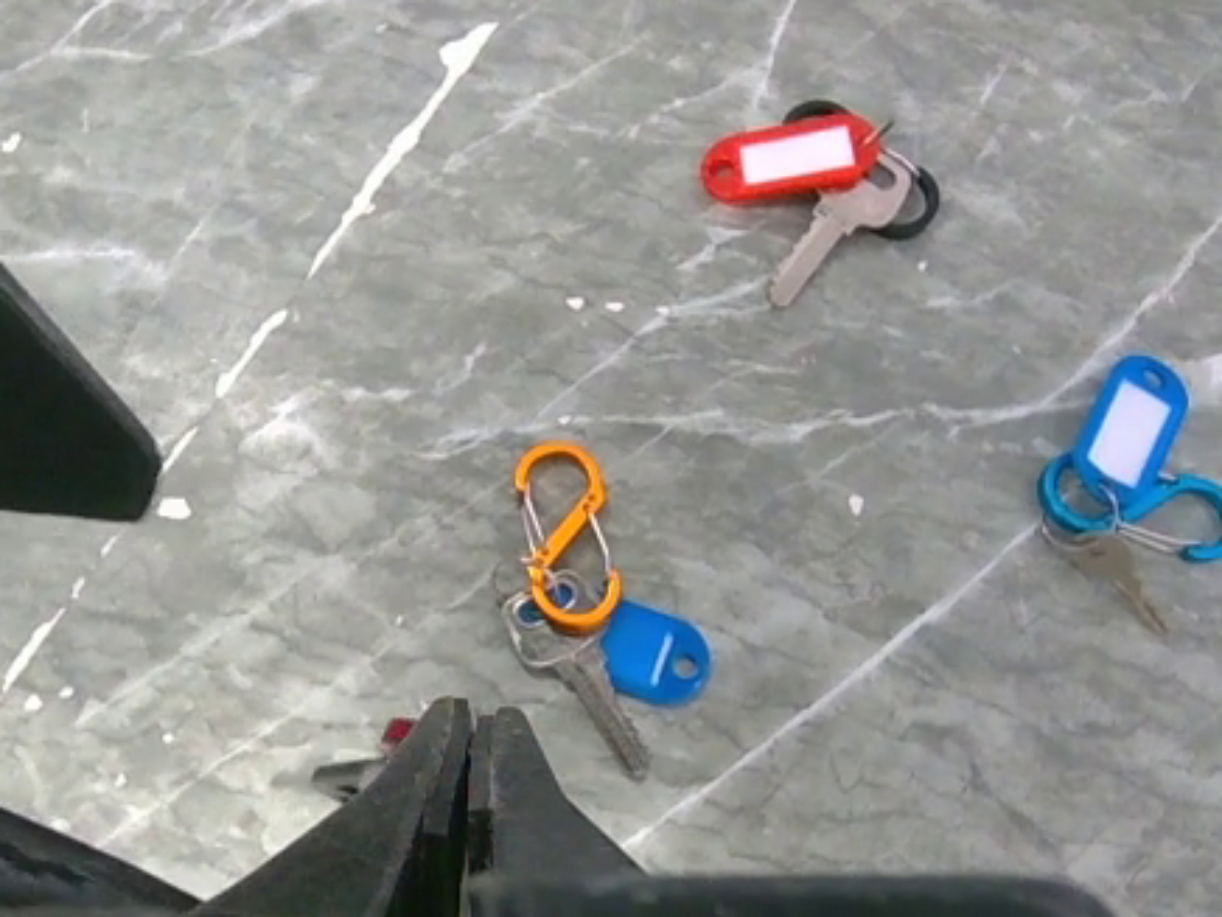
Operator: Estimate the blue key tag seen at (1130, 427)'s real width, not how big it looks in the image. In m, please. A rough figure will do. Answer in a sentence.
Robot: Edge to edge, the blue key tag seen at (1130, 427) spans 0.02 m.
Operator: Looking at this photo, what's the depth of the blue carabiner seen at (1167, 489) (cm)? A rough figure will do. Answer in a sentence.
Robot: The blue carabiner seen at (1167, 489) appears at a camera distance of 28 cm.
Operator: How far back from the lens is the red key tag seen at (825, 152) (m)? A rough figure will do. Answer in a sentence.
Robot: The camera sees the red key tag seen at (825, 152) at a depth of 0.30 m.
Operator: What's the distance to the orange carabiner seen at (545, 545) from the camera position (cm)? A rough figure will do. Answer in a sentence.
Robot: The orange carabiner seen at (545, 545) sits 28 cm from the camera.
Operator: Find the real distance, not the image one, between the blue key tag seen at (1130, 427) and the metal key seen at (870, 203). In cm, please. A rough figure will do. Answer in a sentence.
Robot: The actual distance between the blue key tag seen at (1130, 427) and the metal key seen at (870, 203) is close to 9 cm.
